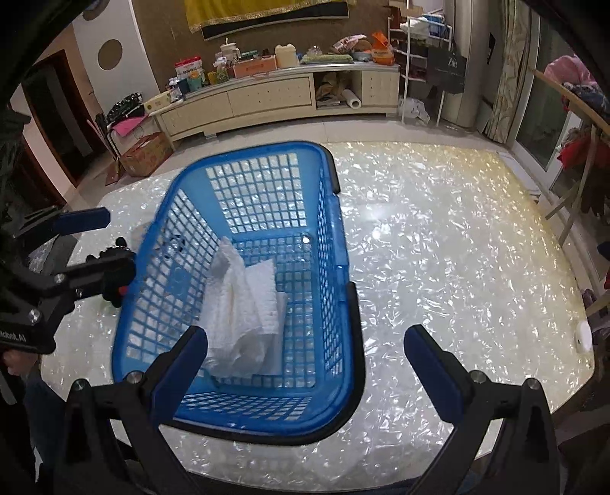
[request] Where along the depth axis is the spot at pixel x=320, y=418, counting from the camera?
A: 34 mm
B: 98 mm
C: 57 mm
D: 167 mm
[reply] B
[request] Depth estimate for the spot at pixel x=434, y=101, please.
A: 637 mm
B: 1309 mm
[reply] B
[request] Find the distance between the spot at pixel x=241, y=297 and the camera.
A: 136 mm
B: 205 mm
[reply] B
